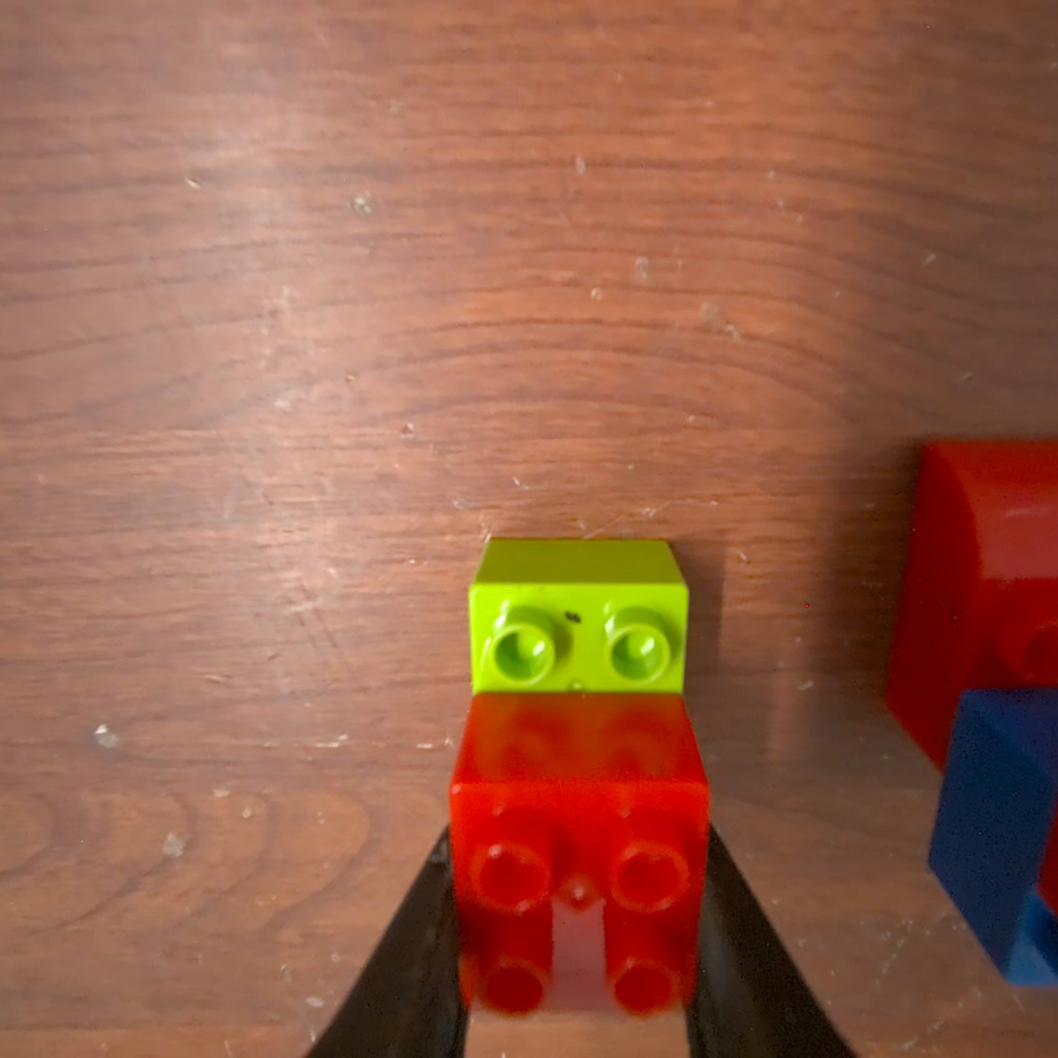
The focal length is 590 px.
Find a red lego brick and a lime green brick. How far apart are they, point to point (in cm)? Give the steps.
Red lego brick: pixel (579, 799), depth ≈ 7.2 cm
Lime green brick: pixel (579, 607), depth ≈ 8.6 cm
Difference across the image ≈ 2.0 cm
Depth difference = 8.6 - 7.2 = 1.4 cm
Straight-line distance = sqrt(difference across the image^2 + depth difference^2) = sqrt(2.0^2 + 1.4^2) = 2.4 cm
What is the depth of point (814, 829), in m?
0.121
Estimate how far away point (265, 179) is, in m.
0.085
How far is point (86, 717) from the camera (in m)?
0.112
